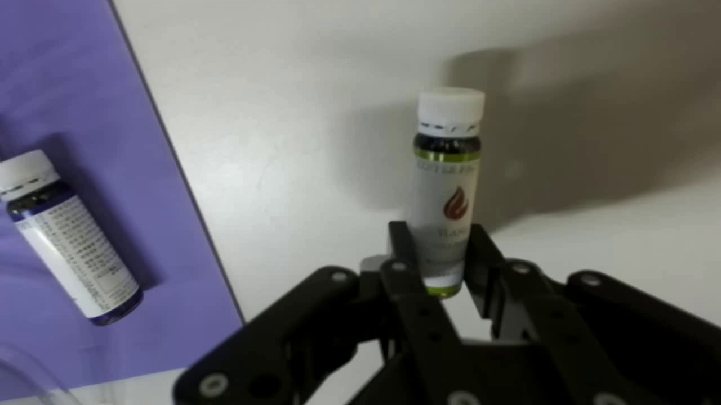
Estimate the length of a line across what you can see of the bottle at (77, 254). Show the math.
Actual size ≈ 7.8 cm
Opposite edges: (9, 159), (122, 316)
Size in the image = √((122 - 9)² + (316 - 159)²) = 193 px
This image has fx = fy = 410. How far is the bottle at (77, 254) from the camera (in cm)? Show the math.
Distance from the camera = focal length × actual size / size in the image = 410 × 7.8 / 193 = 16.6 cm
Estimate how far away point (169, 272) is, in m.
0.20
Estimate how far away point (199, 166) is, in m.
0.18
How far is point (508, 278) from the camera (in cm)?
12.5
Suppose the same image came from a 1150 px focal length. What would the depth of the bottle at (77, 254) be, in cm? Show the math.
Distance from the camera = focal length × actual size / size in the image = 1150 × 7.8 / 193 = 46.5 cm
